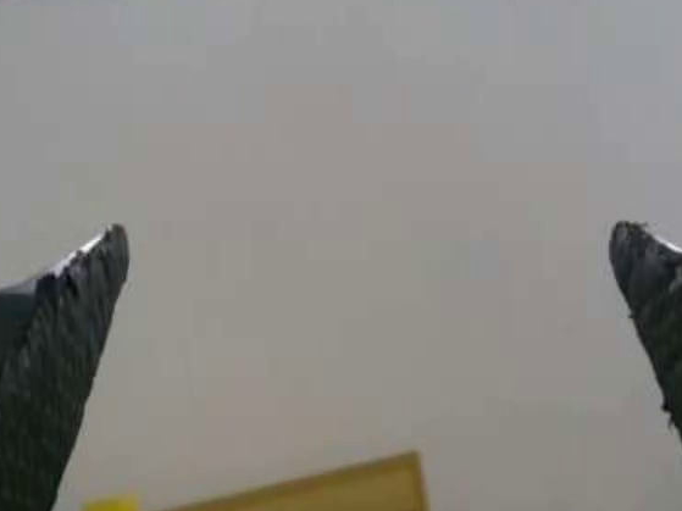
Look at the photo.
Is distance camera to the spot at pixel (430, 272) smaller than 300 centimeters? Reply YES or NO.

YES

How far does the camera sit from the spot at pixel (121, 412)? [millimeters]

1756 millimeters

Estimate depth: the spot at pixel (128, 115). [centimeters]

195.6 centimeters

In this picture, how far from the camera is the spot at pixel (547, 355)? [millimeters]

2035 millimeters

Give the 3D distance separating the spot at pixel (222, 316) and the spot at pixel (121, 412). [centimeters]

36.8 centimeters

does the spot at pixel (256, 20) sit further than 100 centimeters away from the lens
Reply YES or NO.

YES

